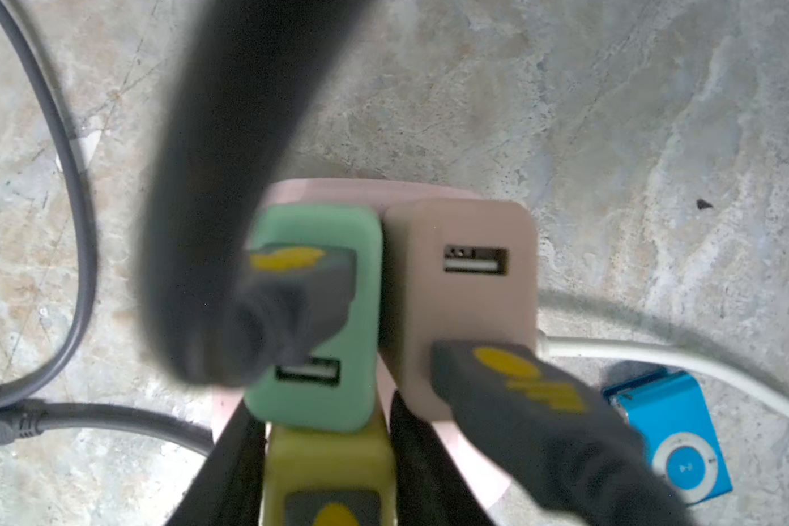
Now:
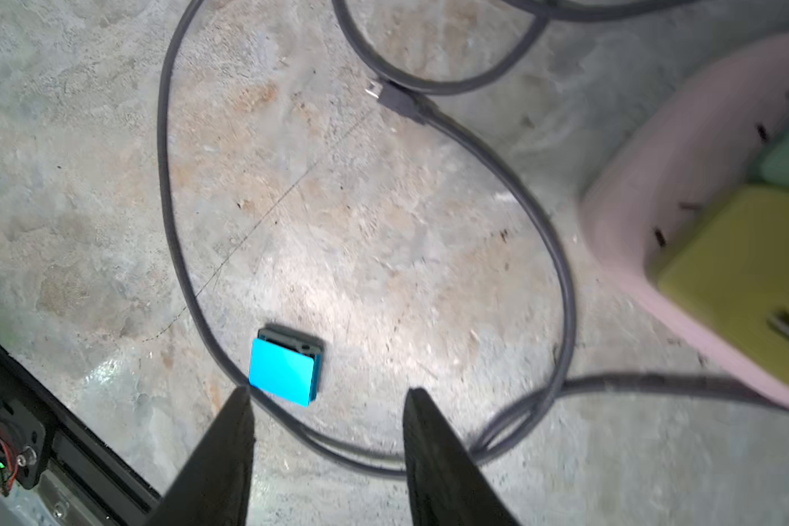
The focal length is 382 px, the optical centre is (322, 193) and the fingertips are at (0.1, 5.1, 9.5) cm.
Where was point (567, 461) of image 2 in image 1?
out of view
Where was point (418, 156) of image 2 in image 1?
[59, 464]
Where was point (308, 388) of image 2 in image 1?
out of view
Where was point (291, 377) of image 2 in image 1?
out of view
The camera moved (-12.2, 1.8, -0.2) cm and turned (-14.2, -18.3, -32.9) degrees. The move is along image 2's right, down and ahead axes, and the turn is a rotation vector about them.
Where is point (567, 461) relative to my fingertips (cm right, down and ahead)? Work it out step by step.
In image 1: out of view, so can't triangulate
Depth by eye ≈ 17.8 cm
Right of the camera ≈ 11.4 cm
Down from the camera ≈ 11.6 cm
From the fingertips = (right, down, depth) - fingertips = (11.4, 11.6, 17.8) - (0.1, 5.1, 9.5) = (11.3, 6.5, 8.3) cm
Between the fingers? no
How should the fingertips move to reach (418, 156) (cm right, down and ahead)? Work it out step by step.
In image 1: (59, 464)
Lens distortion: small
Without the rotation = (59, 464) rotated by (14.2, 18.3, 32.9) degrees = (166, 207)
Parallax in x = 166 - 418 = -252 px
Pixels from centre = 166 - 322 = -156 px
Depth = (focal length · move right - pixels from centre · move ahead) / parallax = (382 · (-12.2) - (-156) · (-0.2)) / (-252) = (-4660.4 - 31.2) / (-252) = -4691.6 / (-252) = 18.6 cm
Right of the camera = (x - centre x) · depth / focal length = (418 - 322) · 18.6 / 382 = 4.7 cm
Down from the camera = (y - centre y) · depth / focal length = (156 - 193) · 18.6 / 382 = -1.8 cm
From the fingertips = (right, down, depth) - fingertips = (4.7, -1.8, 18.6) - (0.1, 5.1, 9.5) = (4.6, -6.9, 9.1) cm
Between the fingers? no
